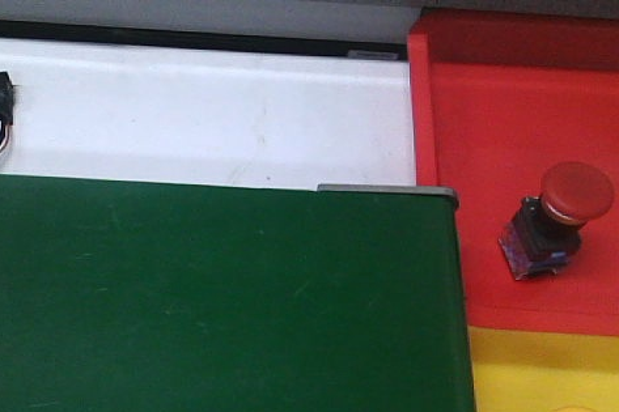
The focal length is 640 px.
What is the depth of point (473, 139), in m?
0.47
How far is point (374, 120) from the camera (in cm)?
47.7
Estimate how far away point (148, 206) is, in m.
0.36
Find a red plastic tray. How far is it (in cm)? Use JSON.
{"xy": [518, 94], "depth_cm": 48.6}
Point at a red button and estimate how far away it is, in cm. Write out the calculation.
Location: (576, 192)
Edges: (577, 162), (577, 224)
Size in the image = 224 - 162 = 62 px
Physical size ≈ 3.6 cm
Distance from the camera = focal length * physical size / size in the image = 640 * 3.6 / 62 = 37.2 cm
